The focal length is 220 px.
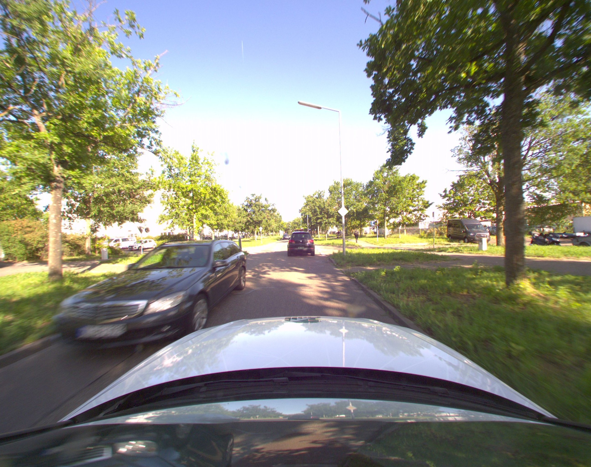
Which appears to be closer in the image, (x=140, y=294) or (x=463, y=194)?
(x=140, y=294)

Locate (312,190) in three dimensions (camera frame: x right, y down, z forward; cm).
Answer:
(293, -910, 4858)

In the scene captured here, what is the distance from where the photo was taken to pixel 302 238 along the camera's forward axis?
14051 millimetres

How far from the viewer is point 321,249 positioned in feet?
65.2

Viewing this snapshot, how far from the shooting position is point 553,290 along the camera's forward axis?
12.8 feet

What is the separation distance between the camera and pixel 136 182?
1830 cm

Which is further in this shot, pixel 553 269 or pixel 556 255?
pixel 556 255

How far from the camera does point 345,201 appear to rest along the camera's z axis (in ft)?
165

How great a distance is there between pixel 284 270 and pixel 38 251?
1835 centimetres

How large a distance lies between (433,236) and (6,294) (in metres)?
36.3

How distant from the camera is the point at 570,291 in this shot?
12.5 ft

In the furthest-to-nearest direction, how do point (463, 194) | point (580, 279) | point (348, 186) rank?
point (348, 186)
point (463, 194)
point (580, 279)

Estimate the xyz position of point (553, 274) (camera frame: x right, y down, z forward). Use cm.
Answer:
(646, 107, 562)

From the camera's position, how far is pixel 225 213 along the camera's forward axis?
48862mm

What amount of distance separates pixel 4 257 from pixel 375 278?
2375 cm

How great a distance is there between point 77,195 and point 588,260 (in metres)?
27.9

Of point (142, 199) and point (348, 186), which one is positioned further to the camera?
point (348, 186)

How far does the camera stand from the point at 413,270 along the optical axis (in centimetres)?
674

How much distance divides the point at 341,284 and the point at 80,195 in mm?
22894

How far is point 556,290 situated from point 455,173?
45.8ft

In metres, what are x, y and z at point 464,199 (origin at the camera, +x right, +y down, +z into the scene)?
(22.25, -4.32, 29.89)

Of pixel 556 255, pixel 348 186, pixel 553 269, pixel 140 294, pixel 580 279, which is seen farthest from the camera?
pixel 348 186

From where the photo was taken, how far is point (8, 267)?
1253 centimetres
